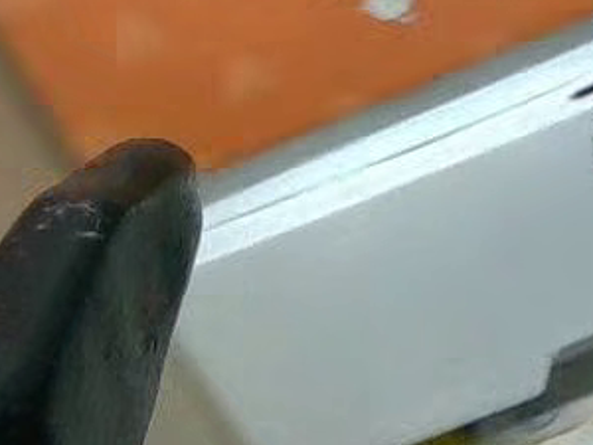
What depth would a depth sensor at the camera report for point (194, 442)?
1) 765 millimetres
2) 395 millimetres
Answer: 2
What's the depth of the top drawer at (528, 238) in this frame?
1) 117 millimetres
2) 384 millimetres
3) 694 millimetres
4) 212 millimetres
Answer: 2
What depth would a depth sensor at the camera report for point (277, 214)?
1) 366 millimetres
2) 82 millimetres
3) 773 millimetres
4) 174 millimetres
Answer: 1
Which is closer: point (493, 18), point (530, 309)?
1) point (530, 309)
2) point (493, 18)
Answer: 2
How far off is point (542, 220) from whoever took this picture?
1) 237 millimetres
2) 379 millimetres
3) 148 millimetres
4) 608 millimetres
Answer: 2
